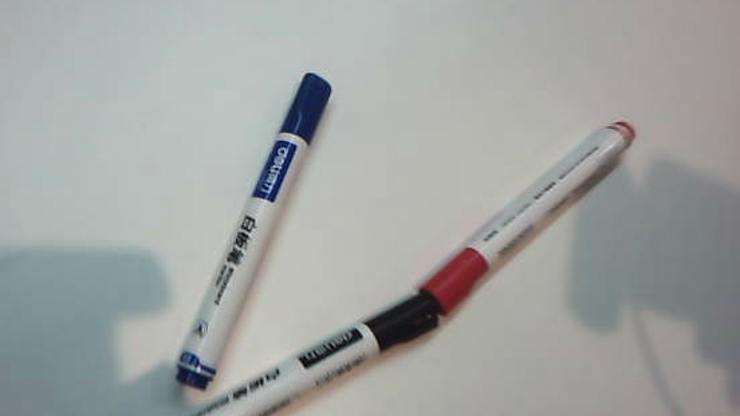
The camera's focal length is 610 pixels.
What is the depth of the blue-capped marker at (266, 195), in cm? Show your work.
Real size: about 14.2 cm
Endpoints: (189, 384), (315, 76)
Size in the image = sqrt((315 - 189)^2 + (384 - 76)^2) = 333 px
Distance = focal length * real size / size in the image = 610 * 14.2 / 333 = 26.0 cm
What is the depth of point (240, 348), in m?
0.254
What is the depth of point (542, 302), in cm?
29.1
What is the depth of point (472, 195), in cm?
29.5
